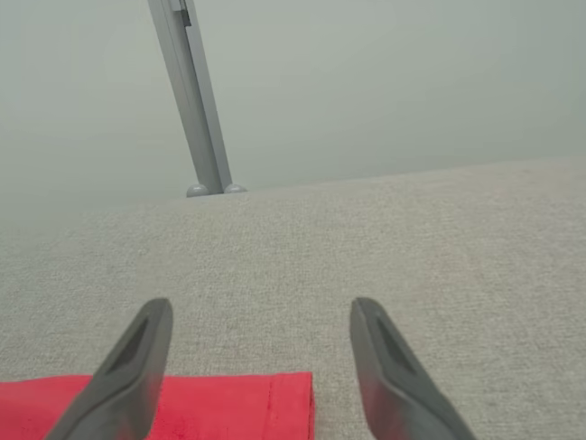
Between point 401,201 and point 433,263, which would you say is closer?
point 433,263

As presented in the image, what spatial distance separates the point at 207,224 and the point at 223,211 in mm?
27

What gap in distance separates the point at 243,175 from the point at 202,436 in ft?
1.915

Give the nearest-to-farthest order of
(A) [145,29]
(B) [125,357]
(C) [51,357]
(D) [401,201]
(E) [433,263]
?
1. (B) [125,357]
2. (C) [51,357]
3. (E) [433,263]
4. (D) [401,201]
5. (A) [145,29]

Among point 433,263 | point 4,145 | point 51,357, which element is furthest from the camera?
point 4,145

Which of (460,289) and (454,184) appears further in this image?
(454,184)

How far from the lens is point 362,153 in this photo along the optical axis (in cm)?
69.0

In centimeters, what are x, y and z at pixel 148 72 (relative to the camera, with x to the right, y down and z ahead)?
(-21.0, -21.2, 65.4)

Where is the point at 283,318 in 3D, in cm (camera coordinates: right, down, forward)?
(-0.6, 5.3, 23.6)

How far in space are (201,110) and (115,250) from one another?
402 millimetres

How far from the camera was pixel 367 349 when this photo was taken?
0.298 feet

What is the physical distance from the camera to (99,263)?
1.018ft

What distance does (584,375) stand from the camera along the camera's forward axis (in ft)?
0.632

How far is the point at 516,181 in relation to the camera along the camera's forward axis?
0.367 meters

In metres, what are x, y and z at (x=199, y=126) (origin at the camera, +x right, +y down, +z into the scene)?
(-0.144, -0.143, 0.694)

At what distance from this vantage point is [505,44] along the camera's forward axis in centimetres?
60.7

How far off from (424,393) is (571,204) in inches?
11.61

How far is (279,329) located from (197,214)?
0.177 metres

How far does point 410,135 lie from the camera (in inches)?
26.44

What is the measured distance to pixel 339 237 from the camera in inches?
12.16

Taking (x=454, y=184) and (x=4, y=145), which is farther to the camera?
(x=4, y=145)

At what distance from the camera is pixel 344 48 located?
0.617 m

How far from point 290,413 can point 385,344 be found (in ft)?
0.304
